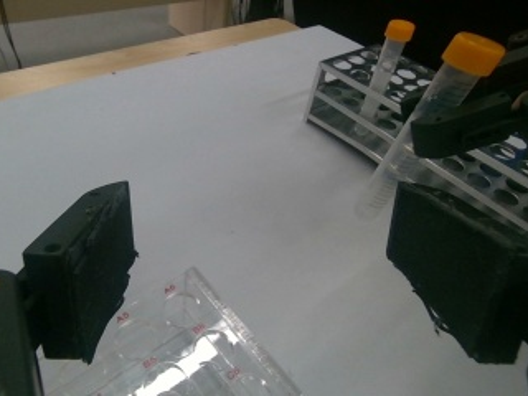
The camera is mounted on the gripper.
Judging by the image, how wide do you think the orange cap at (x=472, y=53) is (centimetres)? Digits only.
2.1
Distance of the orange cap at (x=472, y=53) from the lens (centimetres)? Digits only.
15.0
